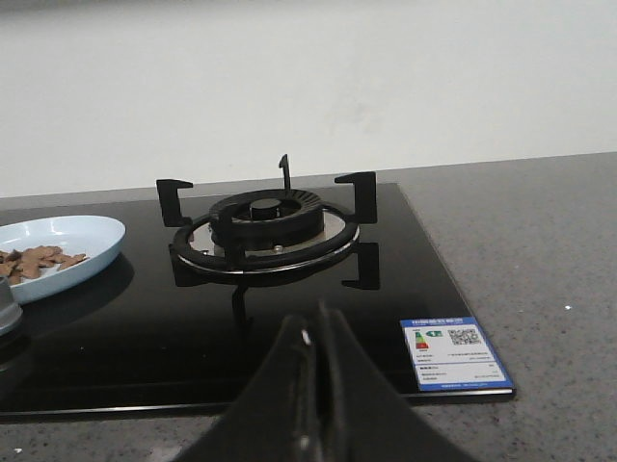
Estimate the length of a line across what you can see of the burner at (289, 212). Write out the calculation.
Physical size ≈ 19.7 cm
Opposite edges: (177, 232), (375, 197)
Size in pixels = √((375 - 177)² + (232 - 197)²) = 201 px
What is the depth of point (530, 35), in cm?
66.2
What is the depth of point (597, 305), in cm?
31.4
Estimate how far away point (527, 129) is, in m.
0.709
